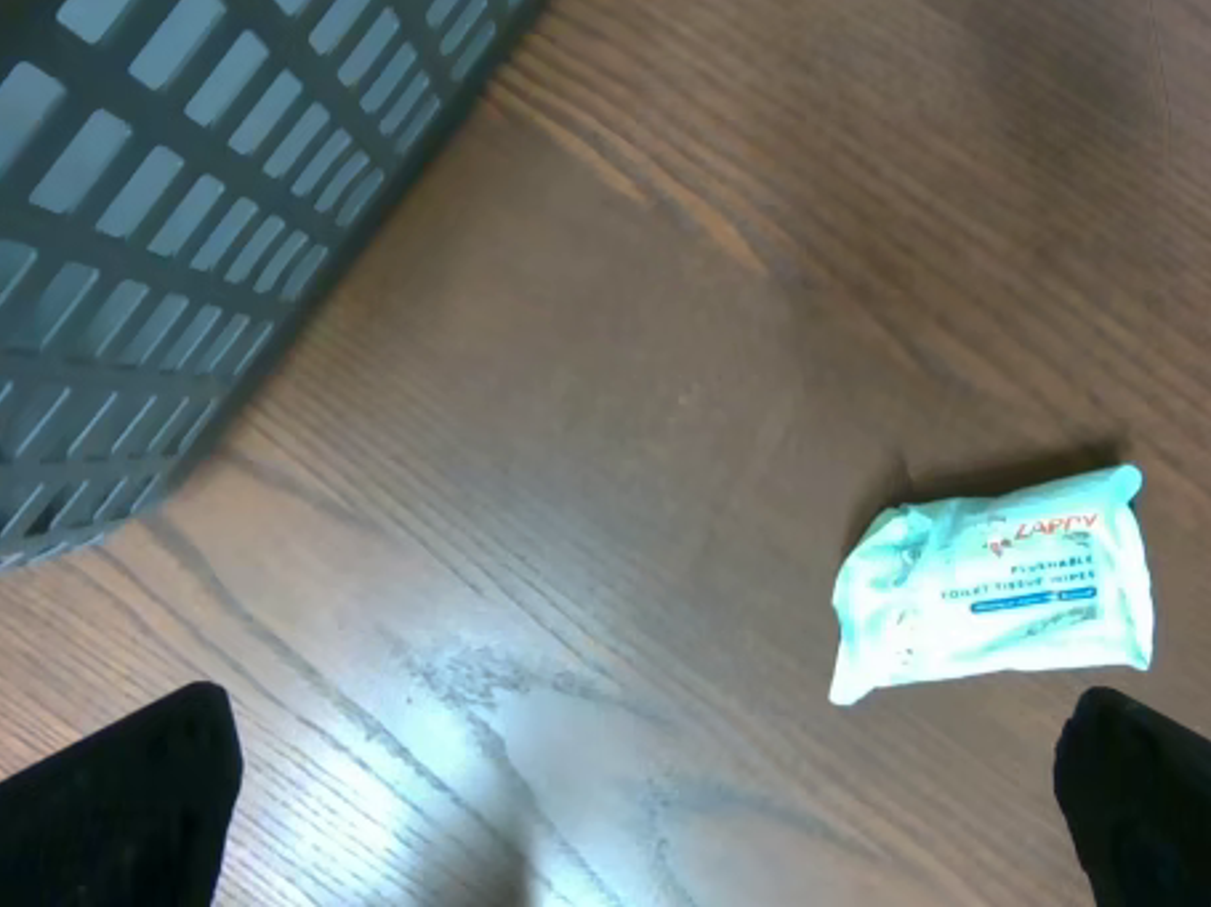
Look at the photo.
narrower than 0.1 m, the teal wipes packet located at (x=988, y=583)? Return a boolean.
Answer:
True
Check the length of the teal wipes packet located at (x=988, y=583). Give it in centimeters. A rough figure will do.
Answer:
About 12 cm
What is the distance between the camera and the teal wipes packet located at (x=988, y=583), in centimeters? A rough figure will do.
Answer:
About 34 cm
